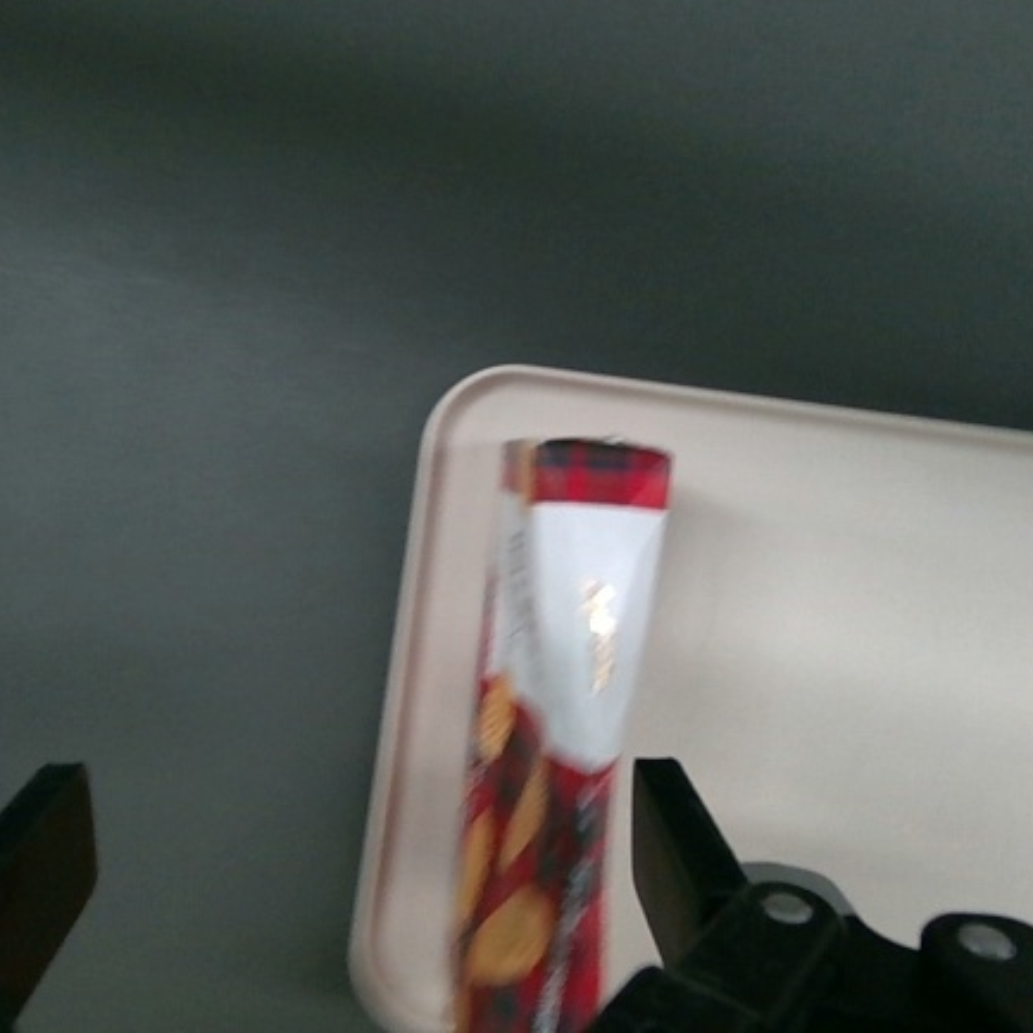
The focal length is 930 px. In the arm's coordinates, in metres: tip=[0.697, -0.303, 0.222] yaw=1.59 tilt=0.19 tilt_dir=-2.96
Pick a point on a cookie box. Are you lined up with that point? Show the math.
Cookie box: at (558, 724)
Going straight down, the gripper lands at: (407, 616)
Error right in the image ≈ 0.049 m
Error up in the image ≈ -0.018 m
Image right, in the arm's axes = (cos(yaw), sin(yaw)) = (cos(1.59), sin(1.59)) = (-0.019, 1.000)
Image up, in the arm's axes = (-sin(yaw), cos(yaw)) = (-1.000, -0.019)
Move = error right * image right + error up * image up = 0.049 * (-0.019, 1.000) + (-0.018) * (-1.000, -0.019) = (0.017, 0.049) m
Target = tip + move = (0.697, -0.303) + (0.017, 0.049) = (0.714, -0.254) m
Length of the move = sqrt(0.017^2 + 0.049^2) = 0.052 m
Lined up (within 0.02 m)? 0.052 >= 0.02, so no
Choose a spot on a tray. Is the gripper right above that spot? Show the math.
Tray: at (893, 679)
Going straight down, the gripper lands at: (407, 616)
Error right in the image ≈ 0.193 m
Error up in the image ≈ -0.027 m
Image right, in the arm's axes = (cos(yaw), sin(yaw)) = (cos(1.59), sin(1.59)) = (-0.019, 1.000)
Image up, in the arm's axes = (-sin(yaw), cos(yaw)) = (-1.000, -0.019)
Move = error right * image right + error up * image up = 0.193 * (-0.019, 1.000) + (-0.027) * (-1.000, -0.019) = (0.023, 0.194) m
Target = tip + move = (0.697, -0.303) + (0.023, 0.194) = (0.720, -0.109) m
Length of the move = sqrt(0.023^2 + 0.194^2) = 0.195 m
Lined up (within 0.02 m)? 0.195 >= 0.02, so no
